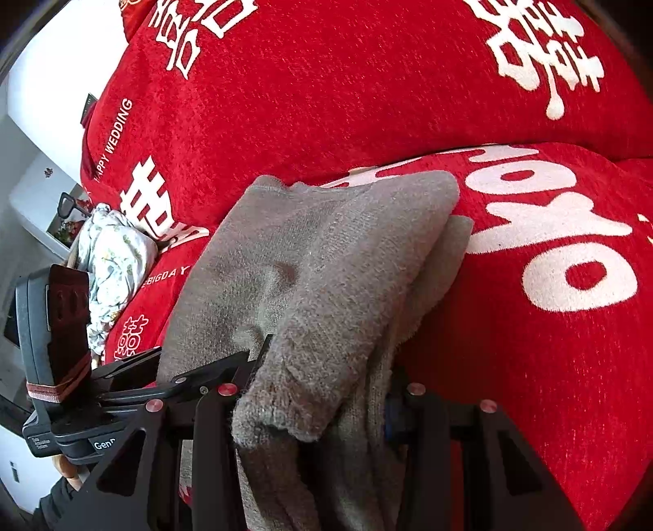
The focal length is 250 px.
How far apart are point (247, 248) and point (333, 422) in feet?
0.47

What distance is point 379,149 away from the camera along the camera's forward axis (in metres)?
0.28

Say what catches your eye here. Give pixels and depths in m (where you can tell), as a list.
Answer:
- garment [318, 262]
- red sofa cover [531, 253]: 0.141 m

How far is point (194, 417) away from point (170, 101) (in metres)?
0.53

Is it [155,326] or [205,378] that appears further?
[155,326]

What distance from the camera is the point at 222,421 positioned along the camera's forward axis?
0.07 m

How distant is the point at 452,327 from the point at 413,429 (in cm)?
10.0

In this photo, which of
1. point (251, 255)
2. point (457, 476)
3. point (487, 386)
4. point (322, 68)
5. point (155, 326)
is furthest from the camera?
point (155, 326)

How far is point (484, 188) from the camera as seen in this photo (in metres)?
0.20

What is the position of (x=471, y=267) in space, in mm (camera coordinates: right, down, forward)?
(114, -9, 165)

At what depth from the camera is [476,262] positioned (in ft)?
0.54

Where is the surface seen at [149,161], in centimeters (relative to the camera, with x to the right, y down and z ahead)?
(-41.4, -28.8, 45.8)

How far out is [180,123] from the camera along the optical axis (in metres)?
0.35

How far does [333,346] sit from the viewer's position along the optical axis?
90 millimetres

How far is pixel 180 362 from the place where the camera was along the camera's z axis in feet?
0.46

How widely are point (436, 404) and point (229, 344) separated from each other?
0.12 meters

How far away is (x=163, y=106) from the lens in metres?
0.34

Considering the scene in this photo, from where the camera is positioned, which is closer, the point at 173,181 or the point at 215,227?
the point at 173,181
